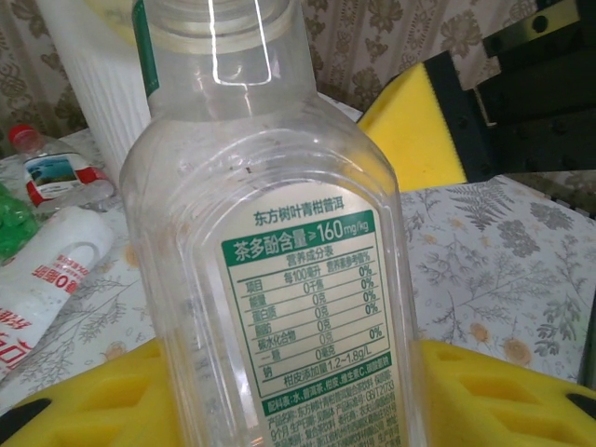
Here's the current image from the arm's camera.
(1) What depth does the camera see the bottle at column 279, row 232 at?
A) 2.2 cm
B) 3.7 cm
C) 6.3 cm
Solution: C
(2) If you measured straight from the bottle at column 279, row 232 to the surface at column 292, row 383 with a ruler, what would you get?
A) 2.7 cm
B) 4.7 cm
Solution: A
(3) Checking: how far is the surface at column 202, row 334 from my camera right now?
A) 12.8 cm
B) 6.2 cm
C) 3.0 cm
Solution: B
(4) Report the point-to-point distance between the surface at column 202, row 334 and the surface at column 480, row 361.
A) 5.7 cm
B) 8.5 cm
C) 12.7 cm
D) 18.8 cm
Solution: A
(5) What's the distance from my viewpoint to the surface at column 484, row 78?
A) 31.2 cm
B) 16.3 cm
C) 59.9 cm
Solution: C
(6) I want to know how far the surface at column 161, row 149 is from the camera.
A) 3.6 cm
B) 6.9 cm
Solution: B
